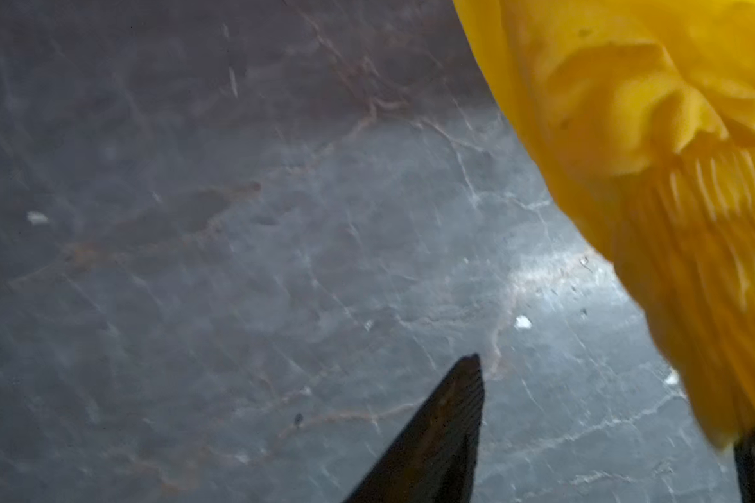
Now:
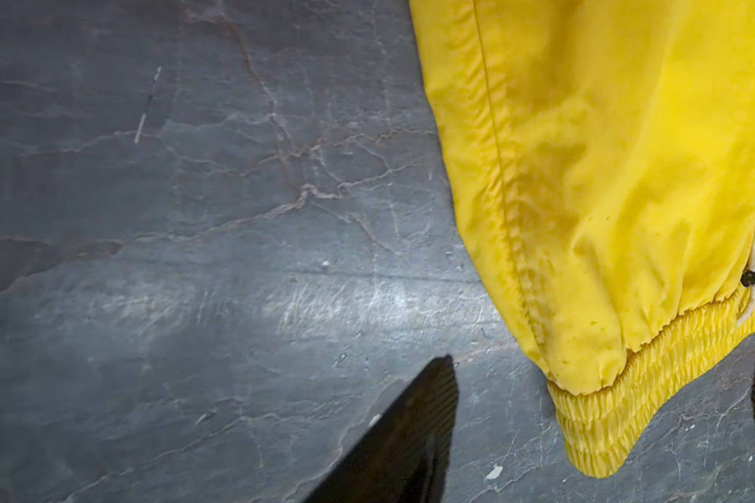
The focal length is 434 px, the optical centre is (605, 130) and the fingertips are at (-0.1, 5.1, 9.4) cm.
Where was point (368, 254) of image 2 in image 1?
[451, 155]
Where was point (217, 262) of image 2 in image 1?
[330, 186]
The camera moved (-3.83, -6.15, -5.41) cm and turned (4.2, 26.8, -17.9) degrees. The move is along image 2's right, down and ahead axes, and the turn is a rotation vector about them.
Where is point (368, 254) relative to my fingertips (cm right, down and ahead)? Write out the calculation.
Same point in image 1: (451, 155)
Lens distortion: small
With the camera's turn undone = (451, 155) rotated by (-4.2, -26.8, 17.9) degrees = (147, 96)
Disparity in x = 147 − 368 = -221 px
Pixels from centre = 147 − 605 = -458 px
Depth = (focal length × move right − pixels from centre × move ahead) ÷ disparity = (434 × (-3.83) − (-458) × (-5.41)) ÷ (-221) = (-1662.22 − 2477.78) ÷ (-221) = -4140 ÷ (-221) = 18.7 cm
Right of the camera ≈ -10.2 cm
Down from the camera ≈ 5.0 cm
Offset = (right, down, depth) − fingertips = (-10.2, 5.0, 18.7) − (-0.1, 5.1, 9.4) = (-10.1, -0.1, 9.3) cm
Would closing now pinch that exact spot? no
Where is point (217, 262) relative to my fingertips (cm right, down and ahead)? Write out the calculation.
Same point in image 1: (330, 186)
Lens distortion: small
With the camera's turn undone = (330, 186) rotated by (-4.2, -26.8, 17.9) degrees = (-139, 74)
Disparity in x = -139 − 217 = -356 px
Pixels from centre = -139 − 605 = -744 px
Depth = (focal length × move right − pixels from centre × move ahead) ÷ disparity = (434 × (-3.83) − (-744) × (-5.41)) ÷ (-356) = (-1662.22 − 4025.04) ÷ (-356) = -5687.26 ÷ (-356) = 16.0 cm
Right of the camera ≈ -14.3 cm
Down from the camera ≈ 4.6 cm
Offset = (right, down, depth) − fingertips = (-14.3, 4.6, 16.0) − (-0.1, 5.1, 9.4) = (-14.2, -0.5, 6.6) cm
Would closing now pinch that exact spot? no
